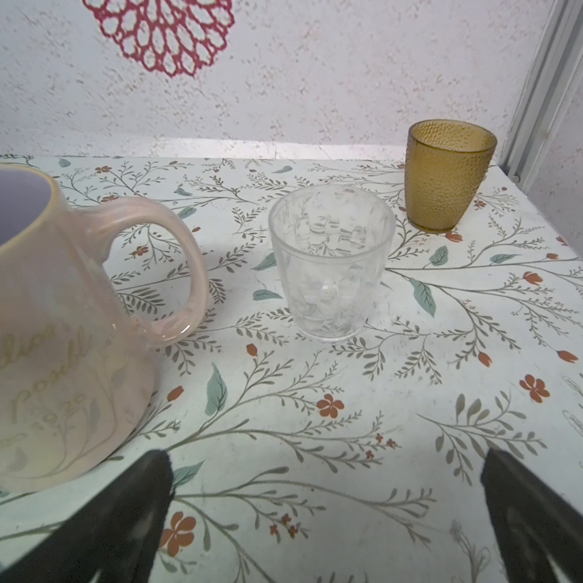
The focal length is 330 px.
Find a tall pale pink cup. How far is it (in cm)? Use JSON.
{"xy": [9, 371], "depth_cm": 11.2}
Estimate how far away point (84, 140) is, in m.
0.45
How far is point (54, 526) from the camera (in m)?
0.15
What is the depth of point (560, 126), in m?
0.41
